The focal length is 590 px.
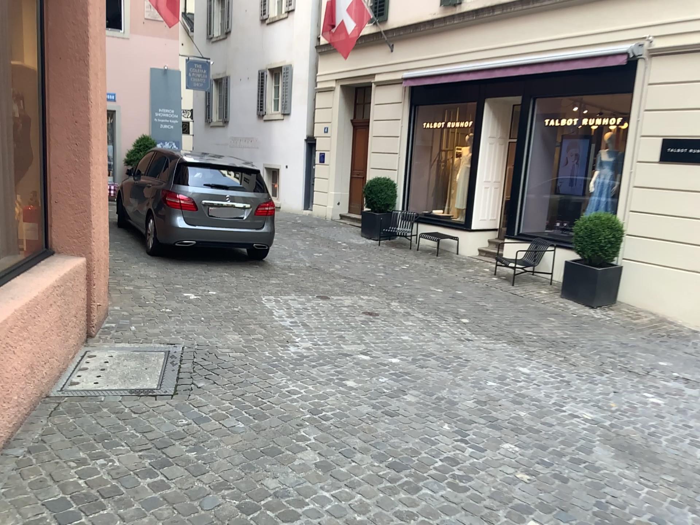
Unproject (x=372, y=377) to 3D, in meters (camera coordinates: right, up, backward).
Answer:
(0.20, -0.85, -4.34)

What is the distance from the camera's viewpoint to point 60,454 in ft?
9.07

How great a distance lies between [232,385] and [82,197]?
6.22ft

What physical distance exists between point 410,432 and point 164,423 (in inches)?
54.9

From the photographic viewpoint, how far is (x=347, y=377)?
426cm

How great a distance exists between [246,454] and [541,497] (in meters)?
1.47

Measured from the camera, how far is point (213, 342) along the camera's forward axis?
15.5 ft

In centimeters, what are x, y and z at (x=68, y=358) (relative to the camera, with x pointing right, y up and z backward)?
(-187, -65, -396)

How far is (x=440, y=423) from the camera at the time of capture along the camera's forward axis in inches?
143

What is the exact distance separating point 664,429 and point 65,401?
3965 mm

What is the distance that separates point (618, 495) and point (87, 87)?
14.1 feet

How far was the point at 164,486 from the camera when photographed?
2.58 metres

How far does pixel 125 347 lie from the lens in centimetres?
442

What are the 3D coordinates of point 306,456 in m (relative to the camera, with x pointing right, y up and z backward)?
(-0.19, -0.98, -2.96)

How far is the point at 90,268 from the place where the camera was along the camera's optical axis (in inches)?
180

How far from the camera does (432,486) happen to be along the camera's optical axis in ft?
9.27

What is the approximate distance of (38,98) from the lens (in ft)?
13.9
